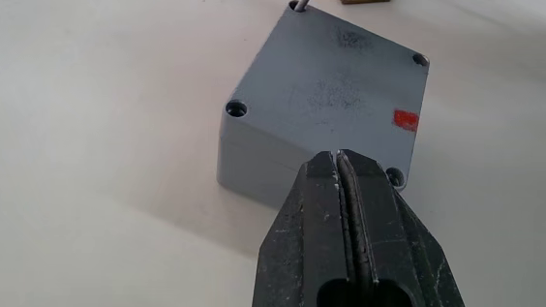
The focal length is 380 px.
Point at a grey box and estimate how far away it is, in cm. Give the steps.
Position in the image: (327, 84)
Endpoints: (238, 84), (410, 155)
Apparent size = sqrt((410 - 238)**2 + (155 - 84)**2) = 186 px
Actual size ~ 6.7 cm
Distance from the camera = focal length * actual size / apparent size = 380 * 6.7 / 186 = 13.7 cm
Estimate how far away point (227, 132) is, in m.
0.14
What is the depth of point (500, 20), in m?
0.31
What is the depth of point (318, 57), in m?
0.15
